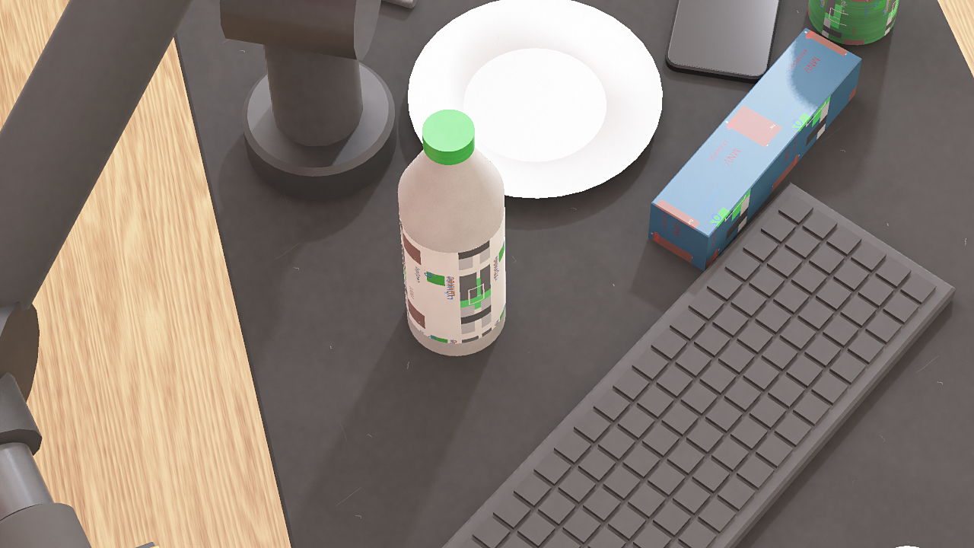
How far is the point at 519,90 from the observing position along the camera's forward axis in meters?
1.579

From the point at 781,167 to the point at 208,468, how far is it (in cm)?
89.7

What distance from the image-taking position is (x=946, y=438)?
1.432m

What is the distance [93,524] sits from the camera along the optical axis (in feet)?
7.276

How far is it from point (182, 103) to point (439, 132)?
3.976 ft

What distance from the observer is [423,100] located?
5.131ft

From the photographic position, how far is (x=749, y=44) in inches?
62.71

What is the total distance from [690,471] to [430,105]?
0.323 m

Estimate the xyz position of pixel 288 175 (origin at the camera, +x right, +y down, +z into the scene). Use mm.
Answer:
(-129, -64, 1513)

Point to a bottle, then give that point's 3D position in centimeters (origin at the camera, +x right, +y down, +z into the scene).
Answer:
(453,239), at (-2.0, -2.0, 136.0)

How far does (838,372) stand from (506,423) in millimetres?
206

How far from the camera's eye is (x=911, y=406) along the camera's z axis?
1444mm

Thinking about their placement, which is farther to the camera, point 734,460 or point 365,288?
point 365,288

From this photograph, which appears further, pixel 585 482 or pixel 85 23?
pixel 585 482

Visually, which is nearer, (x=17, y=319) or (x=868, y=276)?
(x=17, y=319)

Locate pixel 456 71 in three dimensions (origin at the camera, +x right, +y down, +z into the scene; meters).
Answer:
(-0.020, -0.137, 1.582)

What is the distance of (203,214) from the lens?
7.920 feet

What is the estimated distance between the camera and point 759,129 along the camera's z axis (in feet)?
4.964

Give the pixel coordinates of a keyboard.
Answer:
(722,392)
